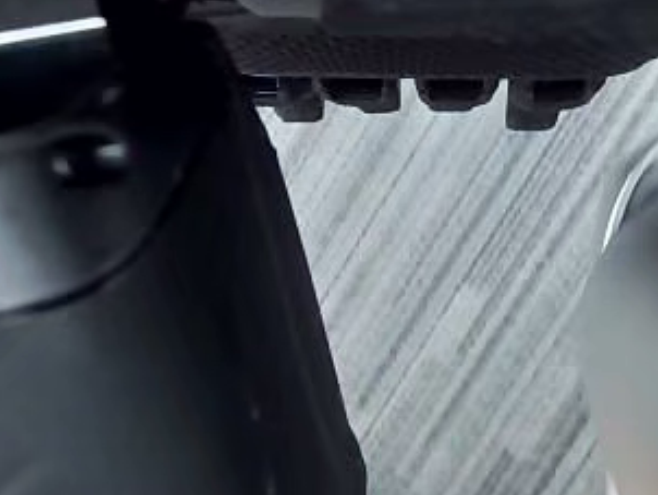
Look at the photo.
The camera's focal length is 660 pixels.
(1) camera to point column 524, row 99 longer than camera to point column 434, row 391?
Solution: no
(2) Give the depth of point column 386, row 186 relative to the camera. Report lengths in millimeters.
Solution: 674 millimeters
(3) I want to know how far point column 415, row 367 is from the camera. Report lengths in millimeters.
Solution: 643 millimeters
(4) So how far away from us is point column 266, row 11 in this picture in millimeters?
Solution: 62 millimeters
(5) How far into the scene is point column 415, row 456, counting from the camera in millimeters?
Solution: 634 millimeters
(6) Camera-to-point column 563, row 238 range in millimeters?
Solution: 595 millimeters
